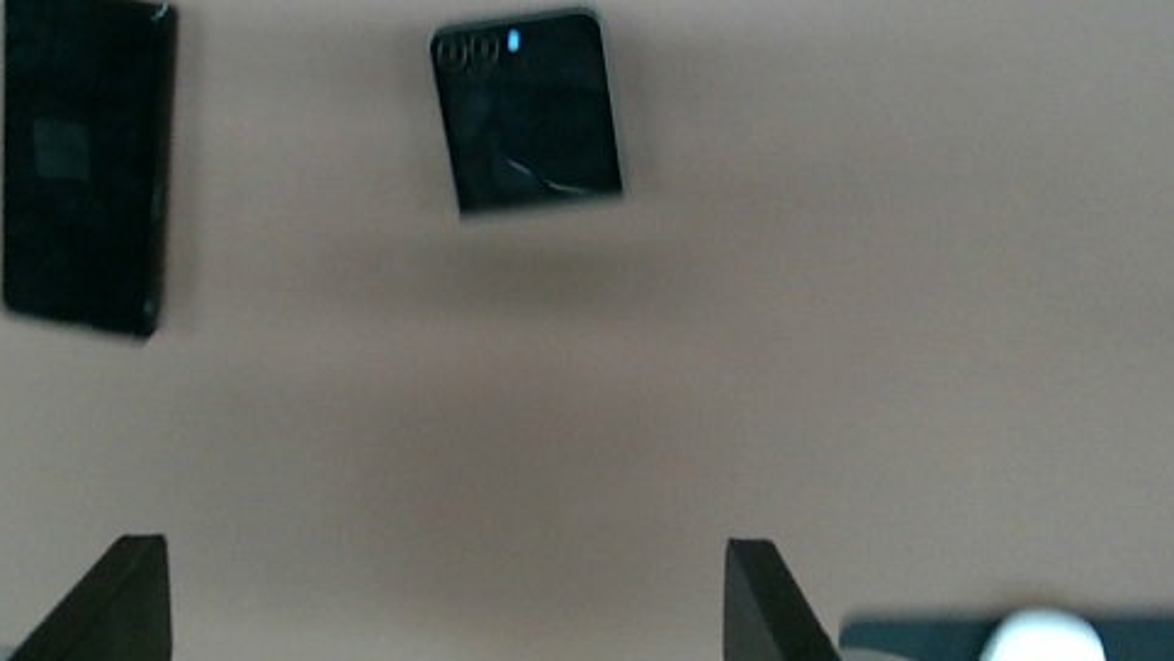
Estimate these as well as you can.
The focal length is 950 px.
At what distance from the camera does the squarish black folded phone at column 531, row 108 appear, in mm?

The camera is 394 mm from the squarish black folded phone at column 531, row 108.

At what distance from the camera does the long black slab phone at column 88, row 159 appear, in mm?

The camera is 410 mm from the long black slab phone at column 88, row 159.

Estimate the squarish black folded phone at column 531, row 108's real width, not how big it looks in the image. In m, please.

That'd be about 0.071 m.

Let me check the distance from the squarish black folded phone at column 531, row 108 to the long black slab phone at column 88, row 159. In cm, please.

roughly 19.5 cm

